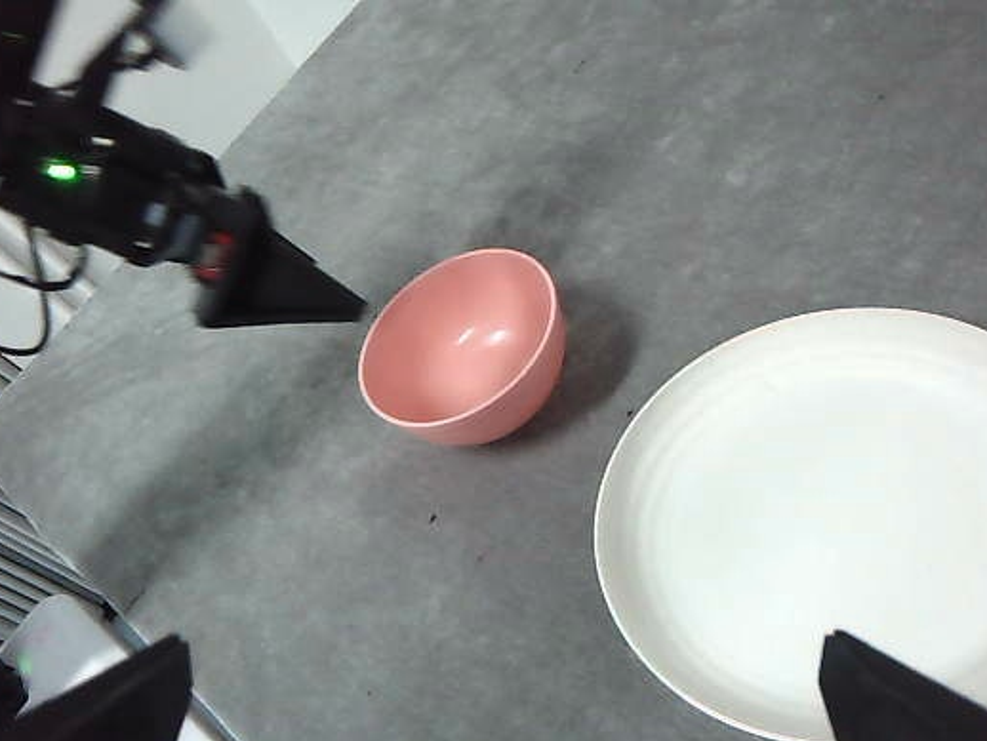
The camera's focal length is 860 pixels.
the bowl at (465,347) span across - 12.1 cm
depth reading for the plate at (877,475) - 37.1 cm
